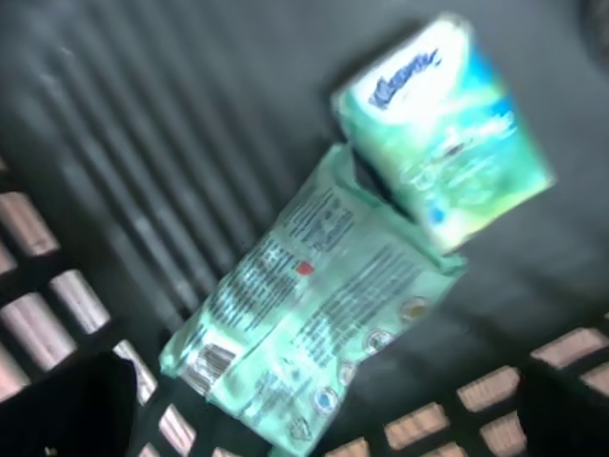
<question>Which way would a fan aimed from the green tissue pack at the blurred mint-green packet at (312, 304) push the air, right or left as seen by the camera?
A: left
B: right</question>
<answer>A: left</answer>
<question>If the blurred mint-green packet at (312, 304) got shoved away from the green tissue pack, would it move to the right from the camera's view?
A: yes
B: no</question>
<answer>B: no</answer>
